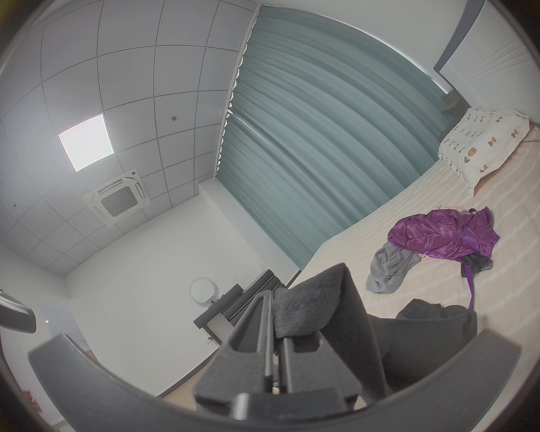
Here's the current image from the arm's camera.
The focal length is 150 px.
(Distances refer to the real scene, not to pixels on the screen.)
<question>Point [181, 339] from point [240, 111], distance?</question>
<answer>4.00 meters</answer>
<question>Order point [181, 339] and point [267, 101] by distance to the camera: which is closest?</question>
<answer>Point [267, 101]</answer>
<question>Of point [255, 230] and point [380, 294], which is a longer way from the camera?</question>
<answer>Point [255, 230]</answer>
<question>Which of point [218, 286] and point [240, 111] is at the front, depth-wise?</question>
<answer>Point [240, 111]</answer>
